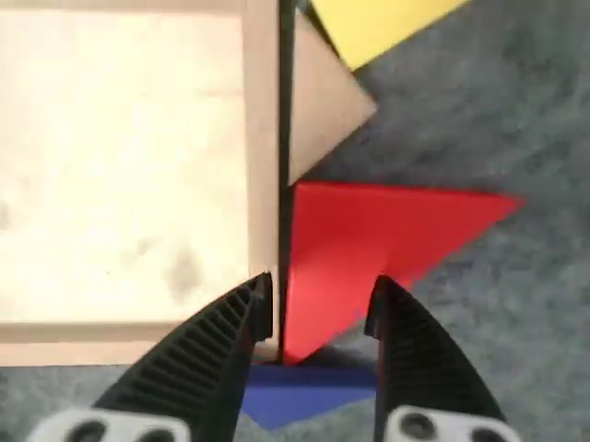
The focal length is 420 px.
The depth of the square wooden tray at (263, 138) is 0.124 m.
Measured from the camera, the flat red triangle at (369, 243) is 0.133 m away.
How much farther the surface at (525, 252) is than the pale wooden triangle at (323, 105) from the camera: 0.026 m.
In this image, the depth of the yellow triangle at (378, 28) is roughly 0.113 m.
